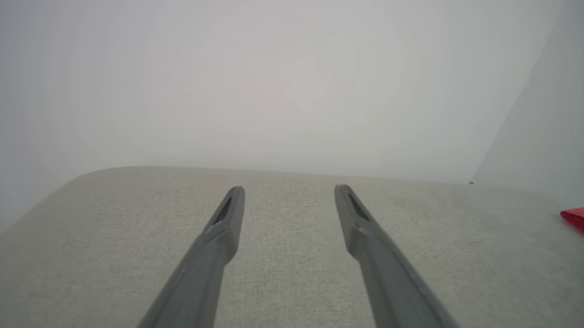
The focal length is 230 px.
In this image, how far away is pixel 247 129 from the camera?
0.551 metres

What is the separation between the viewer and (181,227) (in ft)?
0.922

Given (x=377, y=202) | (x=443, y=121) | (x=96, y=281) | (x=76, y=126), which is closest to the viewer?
(x=96, y=281)

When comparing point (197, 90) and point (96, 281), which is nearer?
point (96, 281)

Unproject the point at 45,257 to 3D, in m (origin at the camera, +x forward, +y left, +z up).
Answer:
(0.231, 0.266, -0.101)

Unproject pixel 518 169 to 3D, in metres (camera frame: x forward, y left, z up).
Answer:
(0.698, -0.715, -0.018)

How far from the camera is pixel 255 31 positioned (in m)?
0.439

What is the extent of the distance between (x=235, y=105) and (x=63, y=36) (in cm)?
34.0

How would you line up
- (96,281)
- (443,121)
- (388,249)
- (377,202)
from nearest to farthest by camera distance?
1. (388,249)
2. (96,281)
3. (377,202)
4. (443,121)

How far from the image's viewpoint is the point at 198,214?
305 millimetres

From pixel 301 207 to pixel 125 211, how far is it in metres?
0.240

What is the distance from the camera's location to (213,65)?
18.26 inches

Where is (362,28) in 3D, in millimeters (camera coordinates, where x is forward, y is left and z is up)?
(466, -148, 286)

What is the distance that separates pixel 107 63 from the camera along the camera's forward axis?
434 mm

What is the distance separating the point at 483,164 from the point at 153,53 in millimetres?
963

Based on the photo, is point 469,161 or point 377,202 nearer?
point 377,202

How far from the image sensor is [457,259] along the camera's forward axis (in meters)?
0.280

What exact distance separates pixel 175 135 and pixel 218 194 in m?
0.271

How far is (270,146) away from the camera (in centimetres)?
58.0

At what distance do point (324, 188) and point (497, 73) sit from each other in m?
0.587

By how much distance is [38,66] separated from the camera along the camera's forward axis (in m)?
0.412

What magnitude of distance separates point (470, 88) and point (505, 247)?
0.452m
